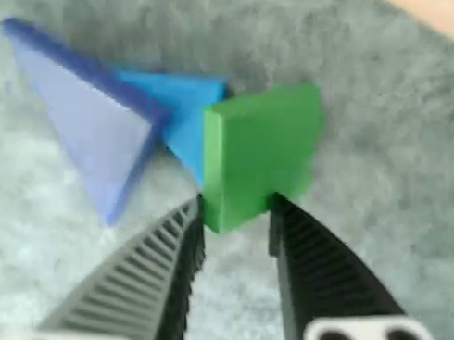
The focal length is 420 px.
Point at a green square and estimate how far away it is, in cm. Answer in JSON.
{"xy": [260, 135], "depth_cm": 11.2}
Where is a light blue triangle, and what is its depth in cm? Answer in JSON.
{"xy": [188, 94], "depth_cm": 12.1}
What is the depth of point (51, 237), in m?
0.148
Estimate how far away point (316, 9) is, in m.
0.117
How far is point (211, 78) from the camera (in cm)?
12.5
